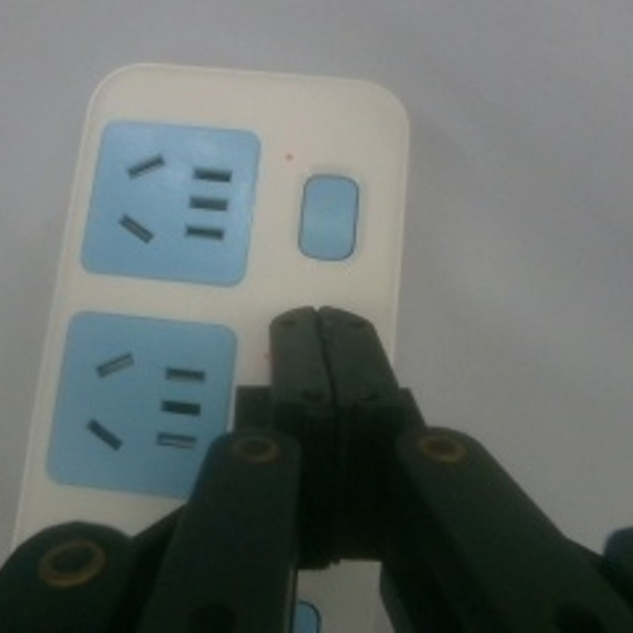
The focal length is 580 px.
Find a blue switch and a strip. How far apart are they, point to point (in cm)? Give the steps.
Blue switch: pixel (328, 217), depth: about 11.9 cm
Strip: pixel (143, 331), depth: about 11.5 cm
Offset across the image: about 4.4 cm
Depth offset = 11.9 - 11.5 = 0.4 cm
Distance = sqrt(offset across the image^2 + depth offset^2) = sqrt(4.4^2 + 0.4^2) = 4.4 cm
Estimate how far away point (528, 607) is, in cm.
4.8
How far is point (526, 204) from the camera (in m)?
0.148
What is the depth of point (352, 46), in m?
0.157
